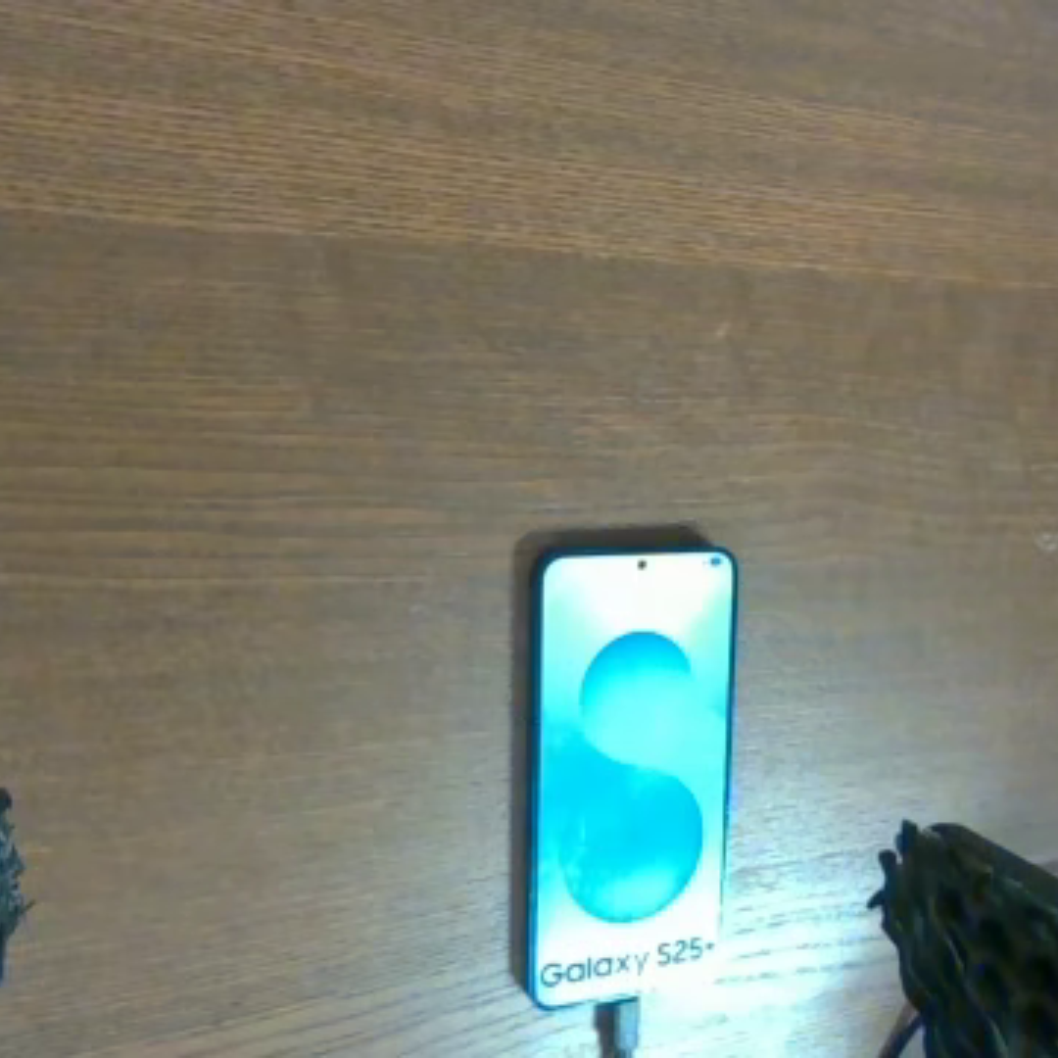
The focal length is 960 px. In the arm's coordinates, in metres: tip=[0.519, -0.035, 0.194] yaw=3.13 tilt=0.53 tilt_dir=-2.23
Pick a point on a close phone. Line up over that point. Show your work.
Close phone: at (633, 606)
Going straight down, the gripper lands at: (240, 613)
Offset right in the image ≈ 0.128 m
Offset up in the image ≈ -0.001 m
Image right, in the arm's axes = (cos(yaw), sin(yaw)) = (cos(3.13), sin(3.13)) = (-1.000, 0.012)
Image up, in the arm's axes = (-sin(yaw), cos(yaw)) = (-0.012, -1.000)
Move = offset right · image right + offset up · image up = 0.128 · (-1.000, 0.012) + (-0.001) · (-0.012, -1.000) = (-0.128, 0.003) m
New position = tip + move = (0.519, -0.035) + (-0.128, 0.003) = (0.391, -0.032) m
Length of the move = √((-0.128)² + 0.003²) = 0.128 m
Lined up before moving (within 0.02 m)? 0.128 ≥ 0.02, so no
